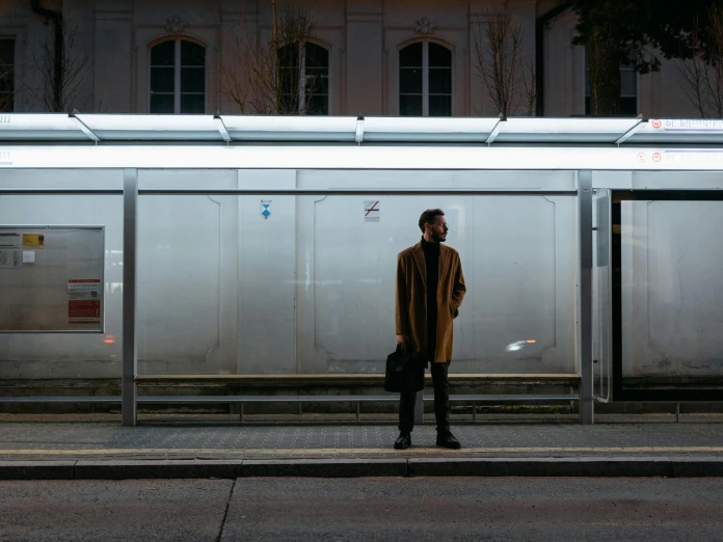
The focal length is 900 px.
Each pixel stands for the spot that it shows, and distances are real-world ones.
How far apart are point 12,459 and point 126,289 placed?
223 centimetres

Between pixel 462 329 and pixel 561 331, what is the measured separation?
1.04 metres

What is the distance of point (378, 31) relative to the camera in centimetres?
1493

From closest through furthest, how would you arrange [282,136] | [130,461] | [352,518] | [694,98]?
1. [352,518]
2. [130,461]
3. [282,136]
4. [694,98]

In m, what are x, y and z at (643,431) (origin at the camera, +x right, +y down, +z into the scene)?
(2.64, 1.50, 8.43)

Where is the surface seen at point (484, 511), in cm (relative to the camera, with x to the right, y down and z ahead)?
(80, 156, 582)

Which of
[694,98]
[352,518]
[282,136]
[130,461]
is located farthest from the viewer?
[694,98]

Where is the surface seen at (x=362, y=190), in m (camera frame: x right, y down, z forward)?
(0.01, -0.84, 9.34)

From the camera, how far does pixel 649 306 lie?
30.1ft

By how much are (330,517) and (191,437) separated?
275 centimetres

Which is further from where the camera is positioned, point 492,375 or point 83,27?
point 83,27

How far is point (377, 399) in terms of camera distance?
8.95m

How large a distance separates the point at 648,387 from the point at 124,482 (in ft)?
16.6

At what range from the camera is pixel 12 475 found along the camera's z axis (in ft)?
22.1

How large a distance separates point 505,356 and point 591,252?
149 centimetres

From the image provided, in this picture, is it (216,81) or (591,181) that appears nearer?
(591,181)

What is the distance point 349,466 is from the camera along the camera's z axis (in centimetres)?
688

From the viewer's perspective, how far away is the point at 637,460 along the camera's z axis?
22.9 ft

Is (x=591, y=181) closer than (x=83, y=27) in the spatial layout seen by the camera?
Yes

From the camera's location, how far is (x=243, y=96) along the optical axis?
533 inches

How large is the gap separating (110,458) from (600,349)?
193 inches

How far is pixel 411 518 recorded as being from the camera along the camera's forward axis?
18.4ft

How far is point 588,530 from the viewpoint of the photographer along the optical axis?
535cm
